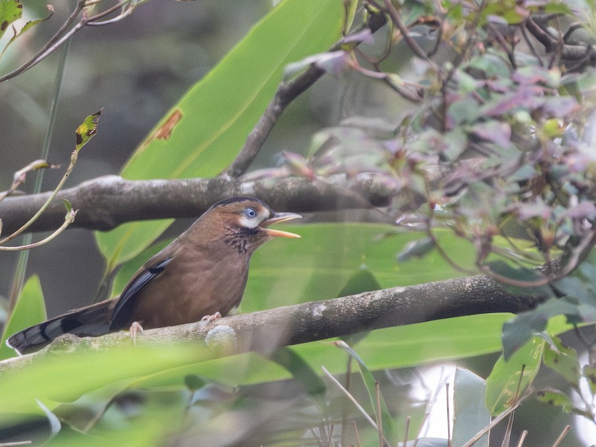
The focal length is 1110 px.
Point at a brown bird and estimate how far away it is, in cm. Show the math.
Position in the image: (175, 276)
Edge pixels: (19, 351), (295, 214)
Size in the image = √((295 - 19)² + (351 - 214)²) = 308 px
Real size ≈ 23.8 cm
Depth = focal length × real size / size in the image = 1110 × 23.8 / 308 = 85.8 cm
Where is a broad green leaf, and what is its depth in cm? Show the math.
Position in the image: (373, 352)
Edge pixels: (131, 383), (568, 326)
Size in the image = √((568 - 131)² + (383 - 326)²) = 441 px
Real size ≈ 29.0 cm
Depth = focal length × real size / size in the image = 1110 × 29.0 / 441 = 73.0 cm
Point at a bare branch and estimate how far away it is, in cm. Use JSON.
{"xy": [132, 203], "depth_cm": 87.3}
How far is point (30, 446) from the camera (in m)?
0.697
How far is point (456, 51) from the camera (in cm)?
66.0
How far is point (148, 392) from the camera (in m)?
0.751
